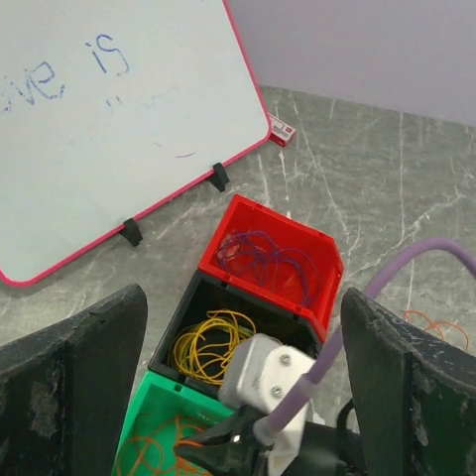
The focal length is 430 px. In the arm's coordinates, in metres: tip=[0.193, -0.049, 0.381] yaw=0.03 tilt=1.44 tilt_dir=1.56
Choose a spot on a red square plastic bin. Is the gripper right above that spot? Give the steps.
Red square plastic bin: pixel (269, 255)
Going straight down, the gripper lands at: (149, 429)
Gap right in the picture ≈ 0.130 m
Gap up in the picture ≈ 0.228 m
Picture right, in the arm's axes = (cos(yaw), sin(yaw)) = (cos(0.03), sin(0.03)) = (1.000, 0.030)
Picture up, in the arm's axes = (-sin(yaw), cos(yaw)) = (-0.030, 1.000)
Move = gap right · picture right + gap up · picture up = 0.130 · (1.000, 0.030) + 0.228 · (-0.030, 1.000) = (0.123, 0.232) m
Goal = tip + move = (0.193, -0.049) + (0.123, 0.232) = (0.316, 0.183) m
Length of the move = √(0.123² + 0.232²) = 0.263 m
Lined up (within 0.02 m)? 0.263 ≥ 0.02, so no
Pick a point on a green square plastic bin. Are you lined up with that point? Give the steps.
Green square plastic bin: pixel (164, 401)
Going straight down, the gripper lands at: (149, 429)
Gap right in the picture ≈ 0.009 m
Gap up in the picture ≈ 0.023 m
Picture right, in the arm's axes = (cos(yaw), sin(yaw)) = (cos(0.03), sin(0.03)) = (1.000, 0.030)
Picture up, in the arm's axes = (-sin(yaw), cos(yaw)) = (-0.030, 1.000)
Move = gap right · picture right + gap up · picture up = 0.009 · (1.000, 0.030) + 0.023 · (-0.030, 1.000) = (0.008, 0.023) m
Goal = tip + move = (0.193, -0.049) + (0.008, 0.023) = (0.201, -0.026) m
Length of the move = √(0.008² + 0.023²) = 0.024 m
Lined up (within 0.02 m)? 0.024 ≥ 0.02, so no
